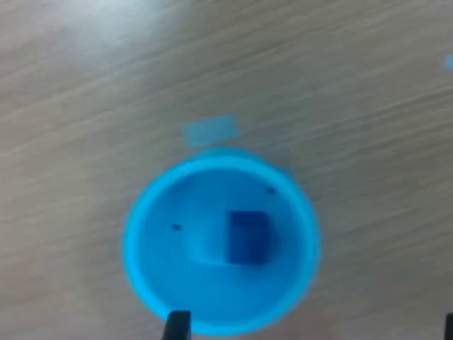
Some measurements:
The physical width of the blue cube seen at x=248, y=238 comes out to 2.7 centimeters.
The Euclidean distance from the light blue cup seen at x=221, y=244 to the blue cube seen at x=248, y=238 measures 3.2 centimeters.
